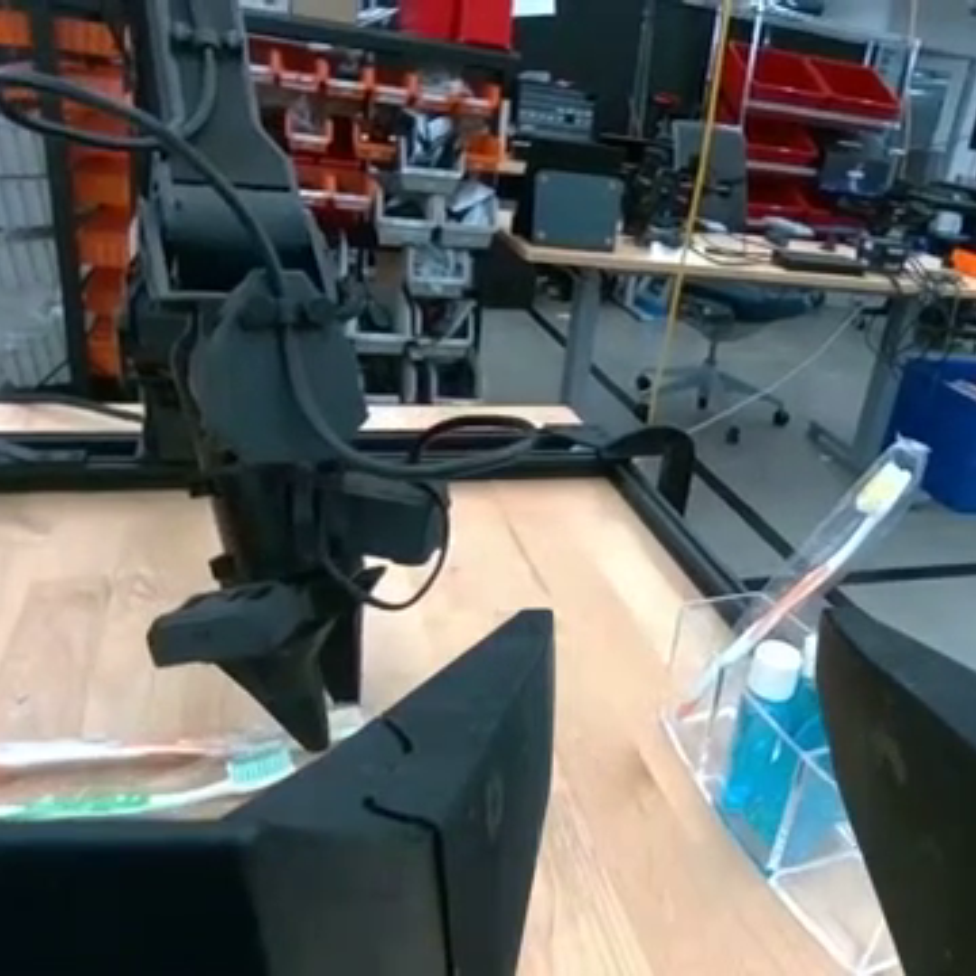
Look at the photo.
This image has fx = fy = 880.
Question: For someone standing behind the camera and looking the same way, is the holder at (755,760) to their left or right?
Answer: right

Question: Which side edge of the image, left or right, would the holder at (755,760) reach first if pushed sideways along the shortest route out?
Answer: right

